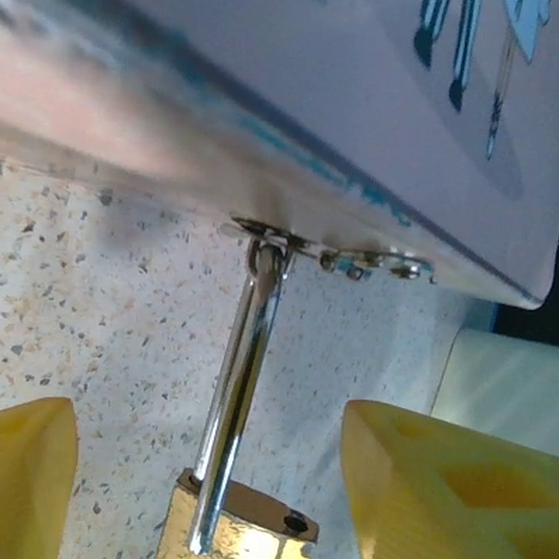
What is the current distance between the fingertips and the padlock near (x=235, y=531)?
Around 0.024 metres to the padlock near (x=235, y=531).

